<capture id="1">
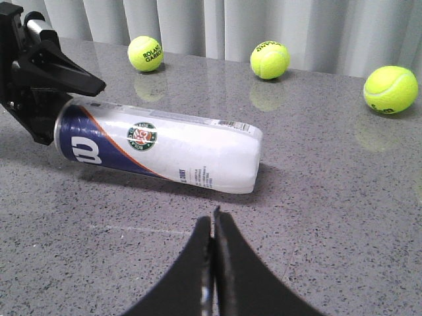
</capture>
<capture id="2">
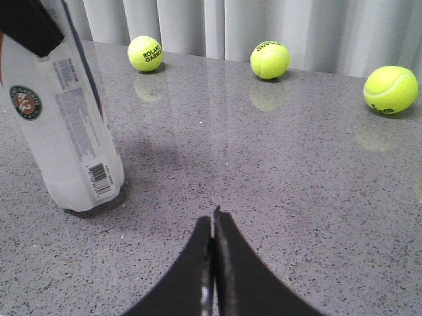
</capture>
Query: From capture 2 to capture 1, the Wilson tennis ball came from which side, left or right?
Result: left
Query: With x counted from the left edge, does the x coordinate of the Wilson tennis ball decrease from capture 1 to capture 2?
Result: yes
